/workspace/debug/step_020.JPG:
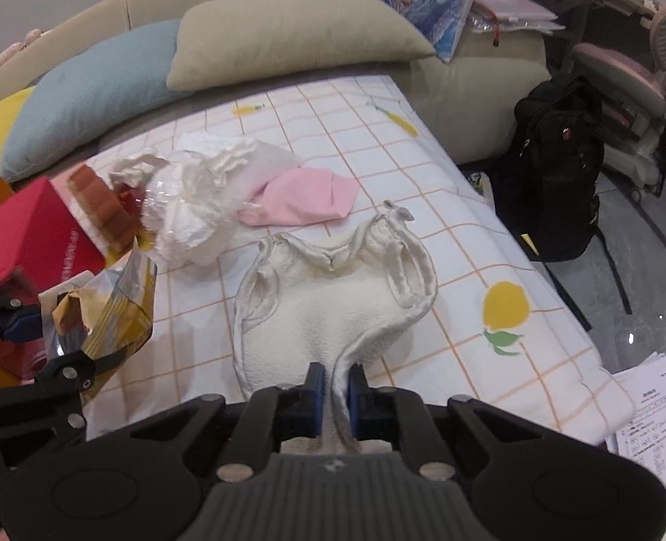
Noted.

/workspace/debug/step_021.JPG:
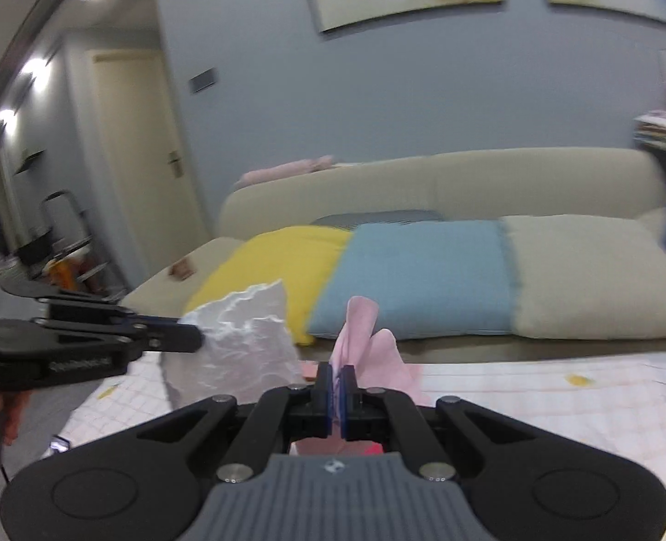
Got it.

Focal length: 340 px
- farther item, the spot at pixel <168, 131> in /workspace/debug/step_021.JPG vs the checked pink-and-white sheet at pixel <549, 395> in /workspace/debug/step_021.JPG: The spot at pixel <168, 131> in /workspace/debug/step_021.JPG.
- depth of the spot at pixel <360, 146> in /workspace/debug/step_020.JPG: 370 mm.
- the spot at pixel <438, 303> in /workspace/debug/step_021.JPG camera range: 611 mm.
